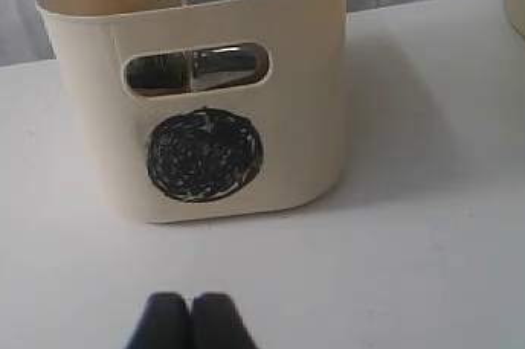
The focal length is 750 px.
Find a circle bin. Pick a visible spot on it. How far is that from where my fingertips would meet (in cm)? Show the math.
Where the fingertips would meet: at (189, 347), depth ≈ 12.0 cm
Circle bin: at (251, 147), depth ≈ 42.2 cm
Forward = object depth - fingertip depth = 42.2 - 12.0 = 30.2 cm
Right of the fingertips ≈ 3.9 cm
Down from the fingertips ≈ -3.2 cm
Straight-line distance = sqrt(forward^2 + right^2 + down^2) = sqrt(30.2^2 + 3.9^2 + (-3.2)^2) = 30.6 cm
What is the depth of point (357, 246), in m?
0.42
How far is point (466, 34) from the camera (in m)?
0.64
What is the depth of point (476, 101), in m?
0.54
